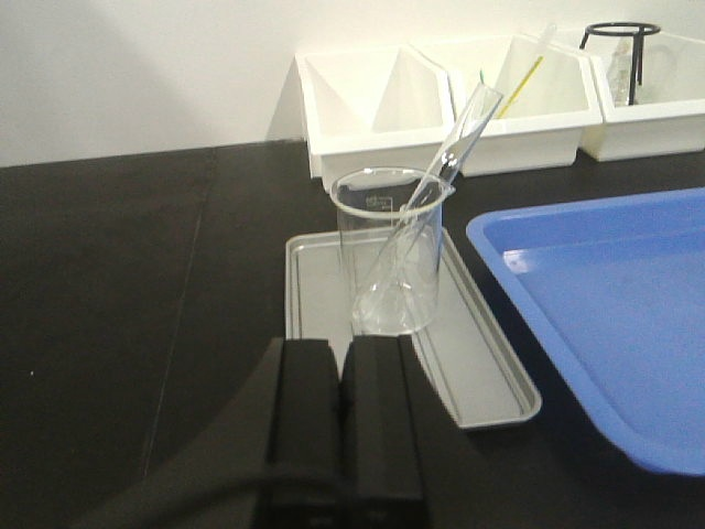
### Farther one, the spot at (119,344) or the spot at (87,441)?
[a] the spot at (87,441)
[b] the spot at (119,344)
[b] the spot at (119,344)

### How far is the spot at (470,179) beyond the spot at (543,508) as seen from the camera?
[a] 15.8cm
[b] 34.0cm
[b] 34.0cm

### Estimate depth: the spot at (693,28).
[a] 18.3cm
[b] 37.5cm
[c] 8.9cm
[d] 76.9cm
[d] 76.9cm

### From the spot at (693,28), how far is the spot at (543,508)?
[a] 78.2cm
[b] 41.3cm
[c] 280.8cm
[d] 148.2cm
[a] 78.2cm

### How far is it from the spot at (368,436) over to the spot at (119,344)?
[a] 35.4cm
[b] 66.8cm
[a] 35.4cm

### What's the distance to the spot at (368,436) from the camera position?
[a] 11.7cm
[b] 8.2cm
[b] 8.2cm

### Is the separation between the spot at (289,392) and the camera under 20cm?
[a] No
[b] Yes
[b] Yes

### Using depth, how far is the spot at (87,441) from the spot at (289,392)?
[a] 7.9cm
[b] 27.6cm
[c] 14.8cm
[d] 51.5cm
[b] 27.6cm

